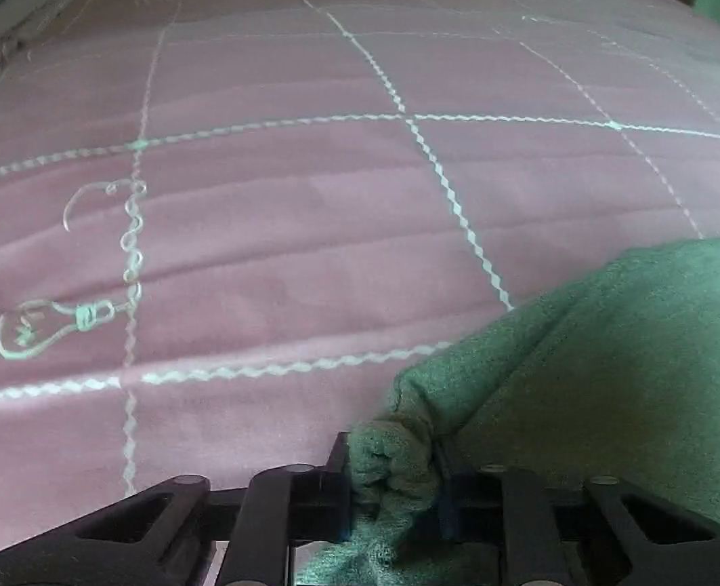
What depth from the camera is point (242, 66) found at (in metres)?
0.234

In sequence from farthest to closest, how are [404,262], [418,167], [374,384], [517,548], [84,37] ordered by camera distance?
[84,37], [418,167], [404,262], [374,384], [517,548]

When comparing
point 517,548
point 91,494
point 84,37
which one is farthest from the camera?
point 84,37

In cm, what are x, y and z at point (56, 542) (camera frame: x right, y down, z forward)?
(-4.9, 3.8, 6.4)

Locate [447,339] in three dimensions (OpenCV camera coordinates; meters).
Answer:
(0.023, 0.012, 0.134)

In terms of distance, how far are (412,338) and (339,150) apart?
8.9 centimetres

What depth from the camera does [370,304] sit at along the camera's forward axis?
0.141 metres

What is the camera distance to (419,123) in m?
0.206

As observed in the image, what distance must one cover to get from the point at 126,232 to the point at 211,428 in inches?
3.03

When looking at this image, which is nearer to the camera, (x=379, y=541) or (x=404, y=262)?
(x=379, y=541)

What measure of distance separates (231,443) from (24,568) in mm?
60

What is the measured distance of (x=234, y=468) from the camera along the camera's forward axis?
0.107 meters

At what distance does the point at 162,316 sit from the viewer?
0.133m

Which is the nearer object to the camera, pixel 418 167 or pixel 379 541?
pixel 379 541

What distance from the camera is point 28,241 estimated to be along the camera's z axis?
0.150 meters

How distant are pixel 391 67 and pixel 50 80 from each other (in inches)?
7.34

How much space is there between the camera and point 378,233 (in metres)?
0.160

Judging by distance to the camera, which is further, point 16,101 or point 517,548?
point 16,101

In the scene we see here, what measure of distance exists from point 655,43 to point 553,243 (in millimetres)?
357

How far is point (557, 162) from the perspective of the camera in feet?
0.649

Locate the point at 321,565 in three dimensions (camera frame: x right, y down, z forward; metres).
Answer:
(-0.009, 0.060, 0.103)

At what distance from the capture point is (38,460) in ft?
0.335

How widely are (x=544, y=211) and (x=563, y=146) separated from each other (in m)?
0.053
